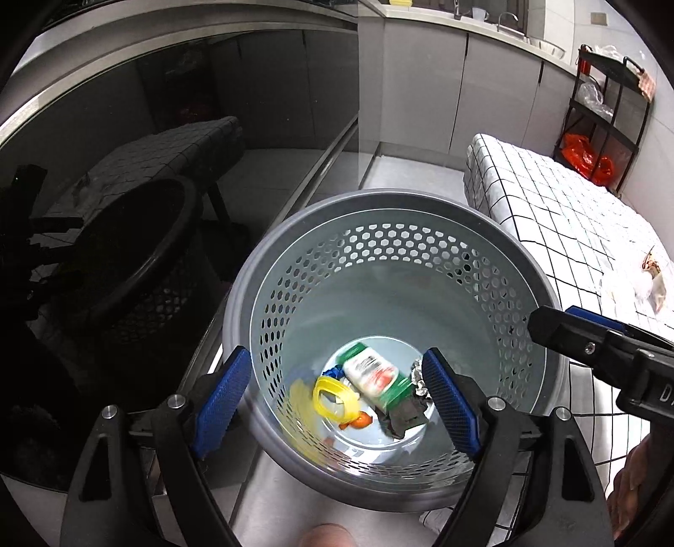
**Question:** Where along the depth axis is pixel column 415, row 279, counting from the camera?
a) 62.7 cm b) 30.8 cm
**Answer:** b

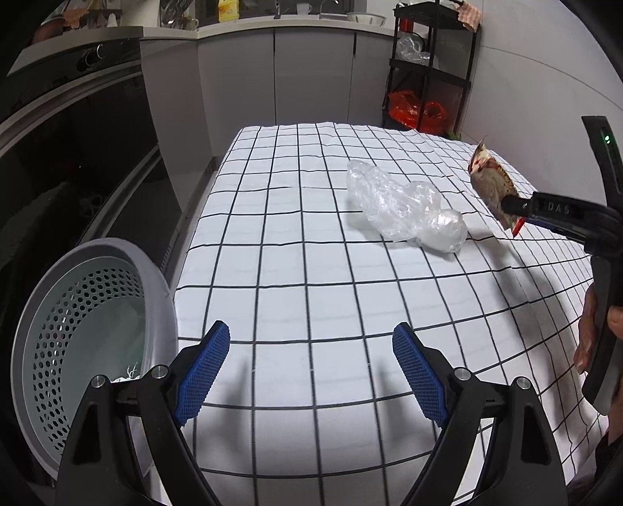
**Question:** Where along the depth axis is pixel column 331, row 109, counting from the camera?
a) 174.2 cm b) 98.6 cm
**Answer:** b

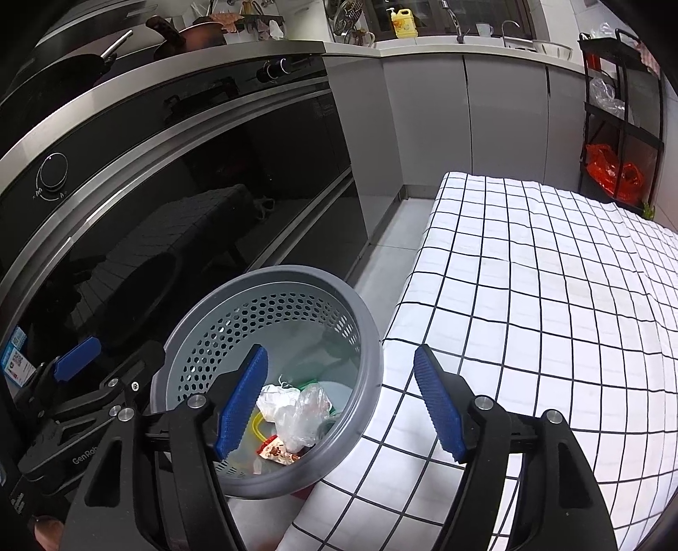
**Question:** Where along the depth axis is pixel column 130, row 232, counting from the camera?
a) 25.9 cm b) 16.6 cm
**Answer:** a

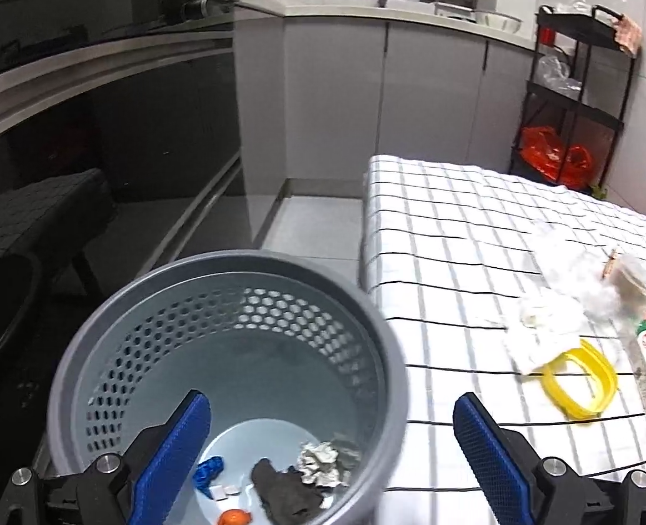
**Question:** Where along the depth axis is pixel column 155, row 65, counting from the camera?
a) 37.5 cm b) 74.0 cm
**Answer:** a

